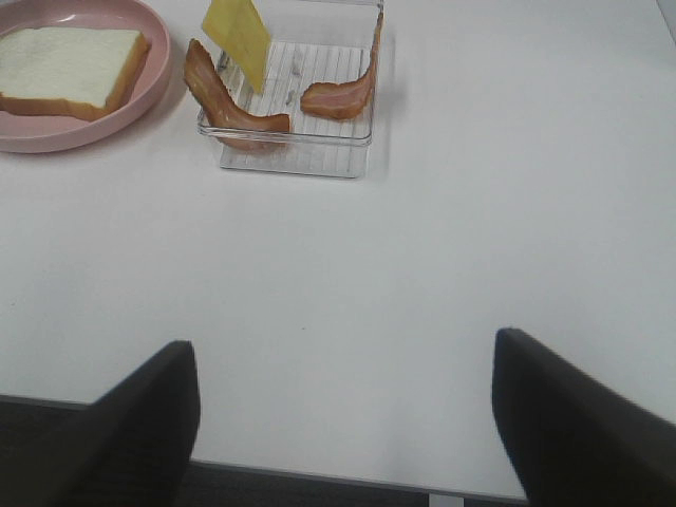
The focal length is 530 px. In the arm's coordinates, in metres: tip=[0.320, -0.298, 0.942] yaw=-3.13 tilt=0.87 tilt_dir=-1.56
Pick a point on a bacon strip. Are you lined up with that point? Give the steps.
Bacon strip: pixel (334, 100)
Going straight down, the gripper lands at: (326, 465)
Error right in the picture ≈ 0.005 m
Error up in the picture ≈ 0.292 m
Picture right, in the arm's axes = (cos(yaw), sin(yaw)) = (cos(-3.13), sin(-3.13)) = (-1.000, -0.012)
Picture up, in the arm's axes = (-sin(yaw), cos(yaw)) = (0.012, -1.000)
Move = error right × picture right + error up × picture up = 0.005 × (-1.000, -0.012) + 0.292 × (0.012, -1.000) = (-0.001, -0.292) m
Target = tip + move = (0.320, -0.298) + (-0.001, -0.292) = (0.319, -0.590) m
Length of the move = √((-0.001)² + (-0.292)²) = 0.292 m
Lined up (within 0.02 m)? 0.292 ≥ 0.02, so no
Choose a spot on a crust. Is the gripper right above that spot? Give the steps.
Crust: pixel (17, 106)
Going straight down, the gripper lands at: (326, 465)
Error right in the picture ≈ -0.261 m
Error up in the picture ≈ 0.281 m
Picture right, in the arm's axes = (cos(yaw), sin(yaw)) = (cos(-3.13), sin(-3.13)) = (-1.000, -0.012)
Picture up, in the arm's axes = (-sin(yaw), cos(yaw)) = (0.012, -1.000)
Move = error right × picture right + error up × picture up = -0.261 × (-1.000, -0.012) + 0.281 × (0.012, -1.000) = (0.264, -0.278) m
Target = tip + move = (0.320, -0.298) + (0.264, -0.278) = (0.584, -0.576) m
Length of the move = √(0.264² + (-0.278)²) = 0.383 m
Lined up (within 0.02 m)? 0.383 ≥ 0.02, so no
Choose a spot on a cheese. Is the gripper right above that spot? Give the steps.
Cheese: pixel (233, 25)
Going straight down, the gripper lands at: (326, 465)
Error right in the picture ≈ -0.080 m
Error up in the picture ≈ 0.343 m
Picture right, in the arm's axes = (cos(yaw), sin(yaw)) = (cos(-3.13), sin(-3.13)) = (-1.000, -0.012)
Picture up, in the arm's axes = (-sin(yaw), cos(yaw)) = (0.012, -1.000)
Move = error right × picture right + error up × picture up = -0.080 × (-1.000, -0.012) + 0.343 × (0.012, -1.000) = (0.084, -0.342) m
Target = tip + move = (0.320, -0.298) + (0.084, -0.342) = (0.404, -0.640) m
Length of the move = √(0.084² + (-0.342)²) = 0.352 m
Lined up (within 0.02 m)? 0.352 ≥ 0.02, so no
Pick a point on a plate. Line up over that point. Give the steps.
Plate: pixel (24, 134)
Going straight down, the gripper lands at: (326, 465)
Error right in the picture ≈ -0.251 m
Error up in the picture ≈ 0.257 m
Picture right, in the arm's axes = (cos(yaw), sin(yaw)) = (cos(-3.13), sin(-3.13)) = (-1.000, -0.012)
Picture up, in the arm's axes = (-sin(yaw), cos(yaw)) = (0.012, -1.000)
Move = error right × picture right + error up × picture up = -0.251 × (-1.000, -0.012) + 0.257 × (0.012, -1.000) = (0.254, -0.254) m
Target = tip + move = (0.320, -0.298) + (0.254, -0.254) = (0.574, -0.552) m
Length of the move = √(0.254² + (-0.254)²) = 0.359 m
Lined up to begin with (within 0.02 m)? 0.359 ≥ 0.02, so no
